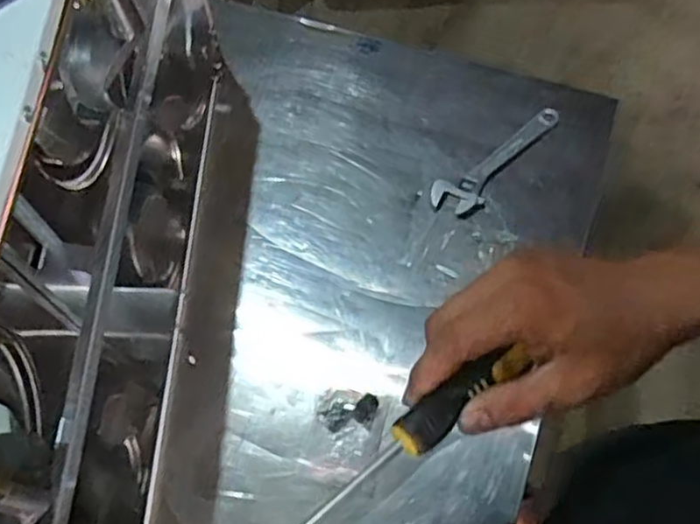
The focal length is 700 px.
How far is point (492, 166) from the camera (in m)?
0.797
